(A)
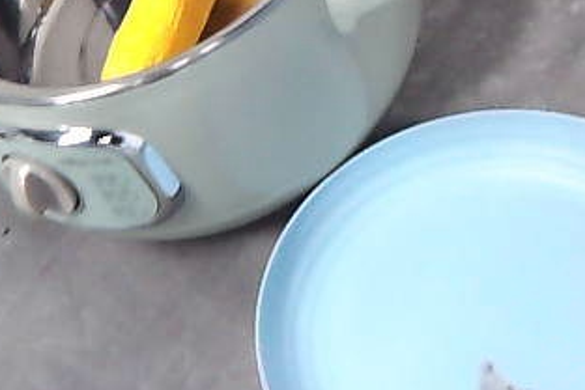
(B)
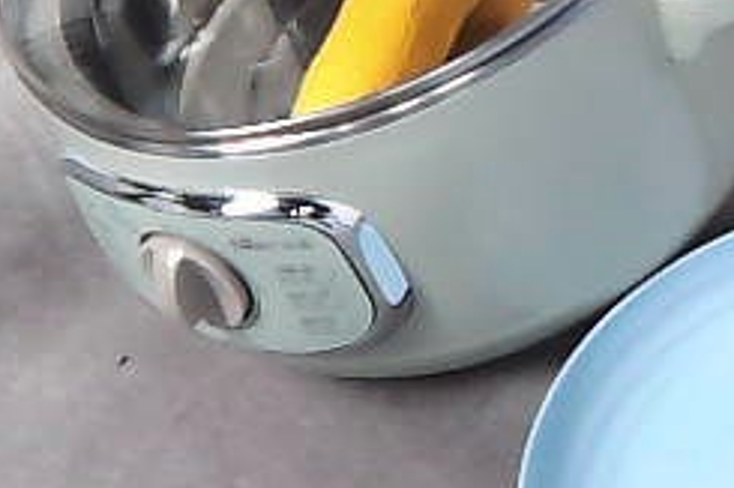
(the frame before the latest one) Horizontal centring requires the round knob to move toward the right.
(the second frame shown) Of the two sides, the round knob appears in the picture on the left.
